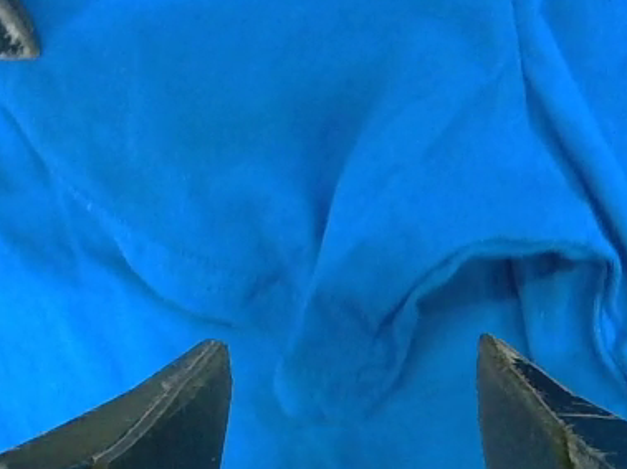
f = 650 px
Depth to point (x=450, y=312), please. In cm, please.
16.4
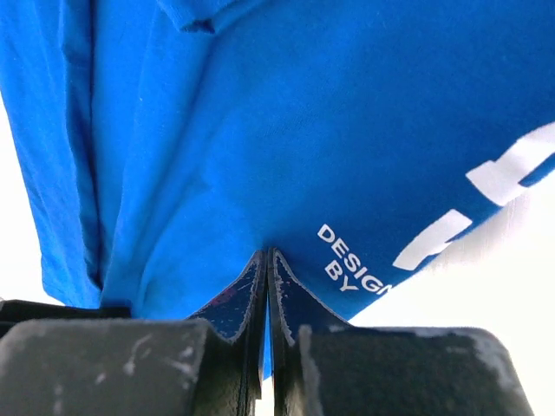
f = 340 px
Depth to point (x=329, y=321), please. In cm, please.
7.6
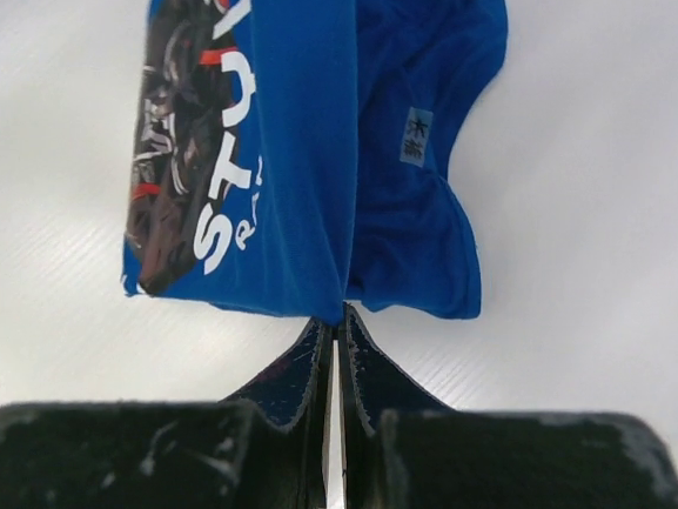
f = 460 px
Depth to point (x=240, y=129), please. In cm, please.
20.5
